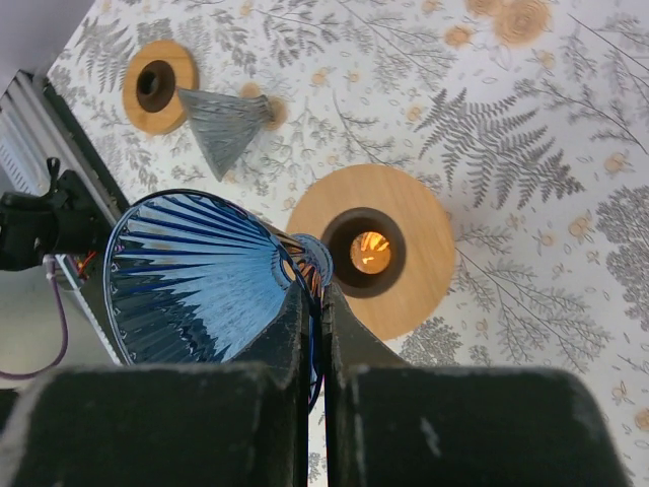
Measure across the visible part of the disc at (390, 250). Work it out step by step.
True size: about 11.3 cm
Endpoints: (328, 174), (436, 306)
Apparent size = sqrt((436 - 328)^2 + (306 - 174)^2) = 171 px
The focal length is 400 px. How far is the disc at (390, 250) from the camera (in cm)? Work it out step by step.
Distance from the camera = focal length * true size / apparent size = 400 * 11.3 / 171 = 26.4 cm
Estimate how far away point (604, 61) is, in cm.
33.4
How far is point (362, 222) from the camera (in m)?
0.27
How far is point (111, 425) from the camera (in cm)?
3.1
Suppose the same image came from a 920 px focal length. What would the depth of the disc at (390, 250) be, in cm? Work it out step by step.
Distance from the camera = focal length * true size / apparent size = 920 * 11.3 / 171 = 60.8 cm
